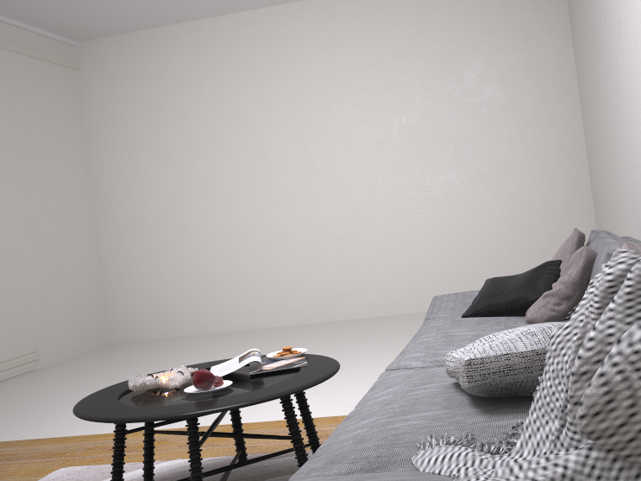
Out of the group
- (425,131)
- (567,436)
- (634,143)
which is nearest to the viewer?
(567,436)

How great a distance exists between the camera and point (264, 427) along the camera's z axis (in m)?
3.85

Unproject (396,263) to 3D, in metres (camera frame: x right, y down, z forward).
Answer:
(0.75, 0.23, 7.47)

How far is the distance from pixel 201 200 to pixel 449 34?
3016 mm

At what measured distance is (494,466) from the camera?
1437mm

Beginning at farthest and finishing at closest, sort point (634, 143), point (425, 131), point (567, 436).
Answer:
1. point (425, 131)
2. point (634, 143)
3. point (567, 436)

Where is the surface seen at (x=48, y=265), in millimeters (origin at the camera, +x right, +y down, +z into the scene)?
(-2553, 230, 7450)

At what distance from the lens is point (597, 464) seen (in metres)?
1.16

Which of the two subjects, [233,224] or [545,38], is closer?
[545,38]

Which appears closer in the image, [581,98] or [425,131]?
[581,98]

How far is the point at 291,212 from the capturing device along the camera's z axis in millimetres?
7731

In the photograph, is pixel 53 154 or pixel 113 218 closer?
pixel 53 154

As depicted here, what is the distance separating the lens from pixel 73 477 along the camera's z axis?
3.43 m

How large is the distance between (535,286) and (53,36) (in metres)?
6.23

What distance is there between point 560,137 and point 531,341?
5530 mm

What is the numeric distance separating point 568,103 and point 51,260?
510 cm

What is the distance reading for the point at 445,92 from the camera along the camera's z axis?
725cm

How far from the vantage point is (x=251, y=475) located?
308 centimetres

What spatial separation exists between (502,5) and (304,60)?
201 cm

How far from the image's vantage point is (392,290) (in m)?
7.50

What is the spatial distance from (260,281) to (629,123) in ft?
15.1

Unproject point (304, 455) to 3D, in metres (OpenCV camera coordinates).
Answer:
(-0.05, 0.73, 2.63)

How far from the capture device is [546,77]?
6992mm
